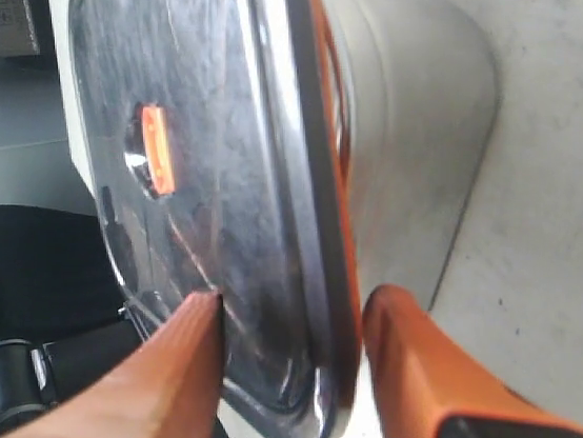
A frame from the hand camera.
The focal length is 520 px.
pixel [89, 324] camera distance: 167 centimeters
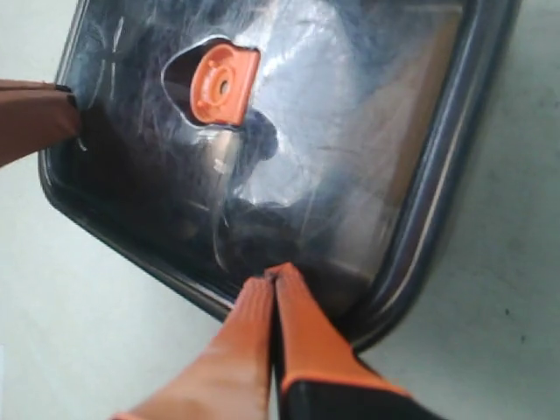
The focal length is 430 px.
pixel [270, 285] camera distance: 11 centimeters
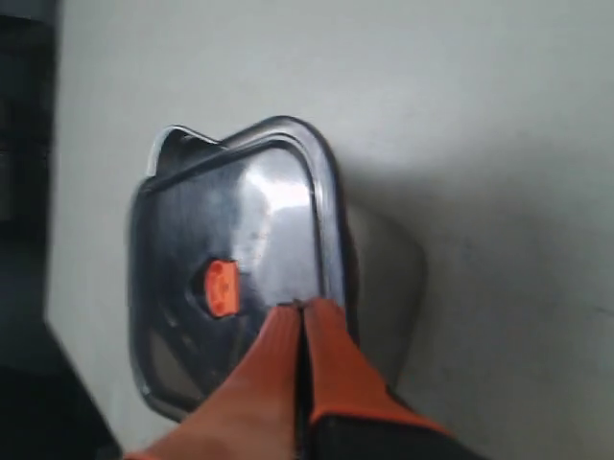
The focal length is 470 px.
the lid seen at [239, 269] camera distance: 24 centimeters
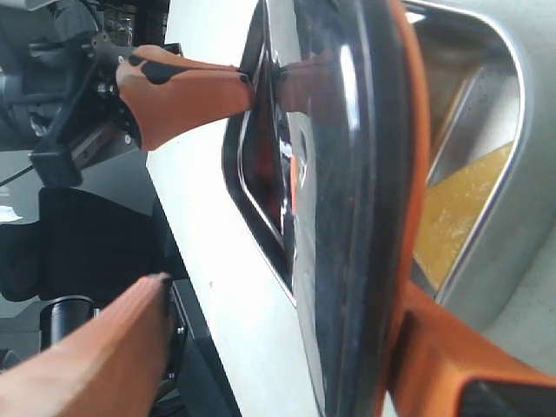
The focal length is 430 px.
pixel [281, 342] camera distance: 35 centimeters
